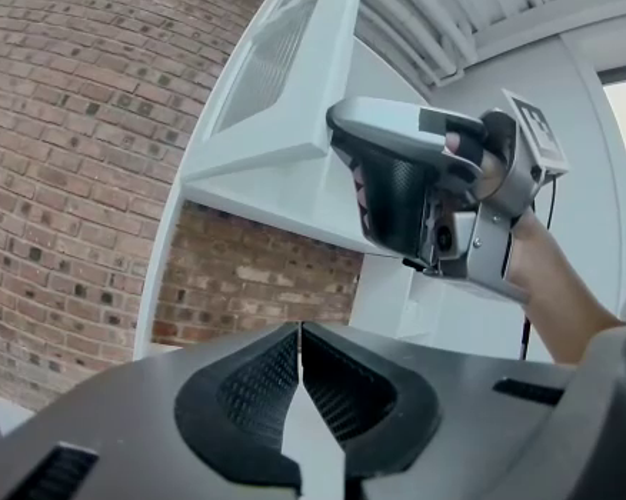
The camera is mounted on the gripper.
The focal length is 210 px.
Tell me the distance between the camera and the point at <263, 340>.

3.6 in.

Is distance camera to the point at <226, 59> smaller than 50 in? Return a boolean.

True

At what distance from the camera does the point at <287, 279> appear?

31.9 in.

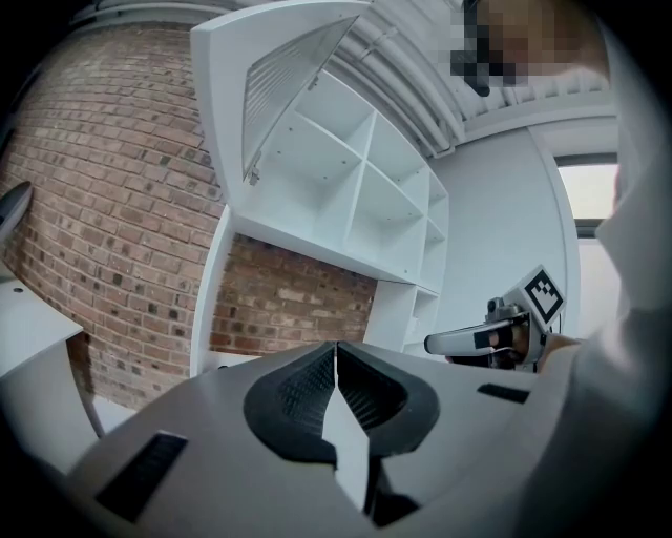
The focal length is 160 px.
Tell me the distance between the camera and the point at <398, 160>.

28.8 in.

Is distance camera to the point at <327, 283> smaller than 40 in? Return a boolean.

True

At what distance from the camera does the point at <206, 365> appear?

14.9 in.

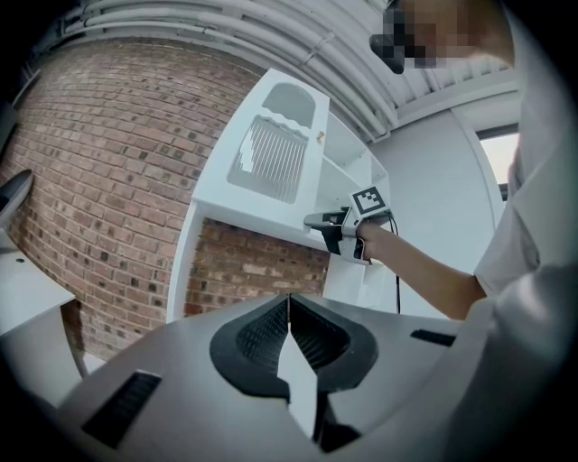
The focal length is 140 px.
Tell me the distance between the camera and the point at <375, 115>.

38.7 in.

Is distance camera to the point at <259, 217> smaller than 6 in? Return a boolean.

False

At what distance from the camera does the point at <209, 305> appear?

20.7 in.

